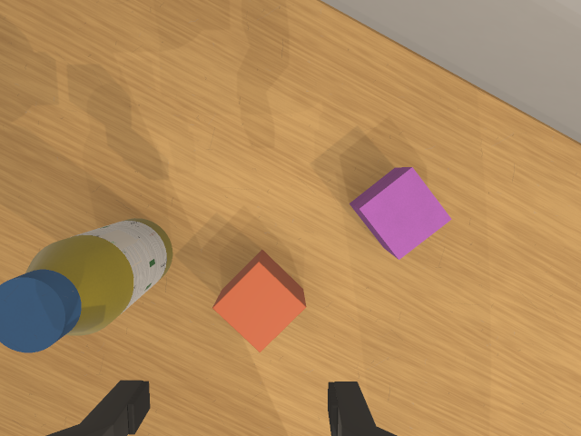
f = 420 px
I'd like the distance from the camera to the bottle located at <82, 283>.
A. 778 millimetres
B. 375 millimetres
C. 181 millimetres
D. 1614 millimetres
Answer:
C
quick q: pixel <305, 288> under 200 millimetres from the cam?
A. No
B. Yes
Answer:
A
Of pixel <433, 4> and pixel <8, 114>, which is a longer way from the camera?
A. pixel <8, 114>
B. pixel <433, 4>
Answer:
B
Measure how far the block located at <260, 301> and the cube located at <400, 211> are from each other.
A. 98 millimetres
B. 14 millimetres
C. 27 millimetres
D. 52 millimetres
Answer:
A
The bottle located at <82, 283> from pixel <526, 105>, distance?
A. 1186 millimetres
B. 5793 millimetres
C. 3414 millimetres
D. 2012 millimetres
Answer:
A
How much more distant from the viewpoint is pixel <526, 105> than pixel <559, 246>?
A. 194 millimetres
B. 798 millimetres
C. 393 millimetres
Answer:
B
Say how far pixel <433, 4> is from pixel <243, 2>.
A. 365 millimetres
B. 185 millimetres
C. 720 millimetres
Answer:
C
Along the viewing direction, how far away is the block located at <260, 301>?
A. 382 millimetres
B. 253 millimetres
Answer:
B
